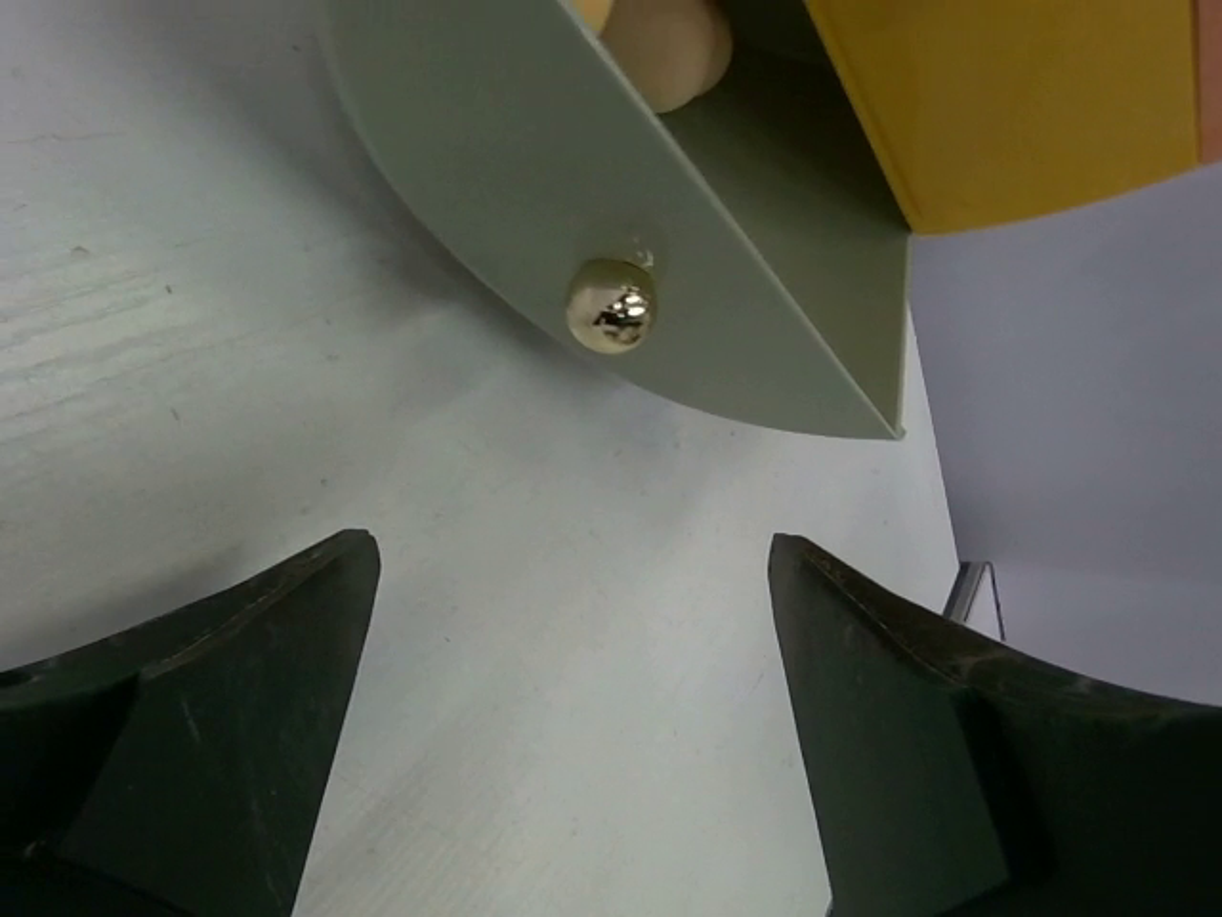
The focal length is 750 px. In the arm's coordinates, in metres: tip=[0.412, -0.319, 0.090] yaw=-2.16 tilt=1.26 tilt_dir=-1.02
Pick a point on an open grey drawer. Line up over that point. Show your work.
Open grey drawer: at (766, 285)
Spot straight below the gripper: (361, 558)
Error right in the image ≈ 0.043 m
Error up in the image ≈ 0.064 m
Image right, in the arm's axes = (cos(yaw), sin(yaw)) = (cos(-2.16), sin(-2.16)) = (-0.556, -0.831)
Image up, in the arm's axes = (-sin(yaw), cos(yaw)) = (0.831, -0.556)
Move = error right × image right + error up × image up = 0.043 × (-0.556, -0.831) + 0.064 × (0.831, -0.556) = (0.029, -0.071) m
New position = tip + move = (0.412, -0.319) + (0.029, -0.071) = (0.441, -0.390) m
Distance to move = √(0.029² + (-0.071)²) = 0.077 m
Lined up already (within 0.02 m)? 0.077 ≥ 0.02, so no
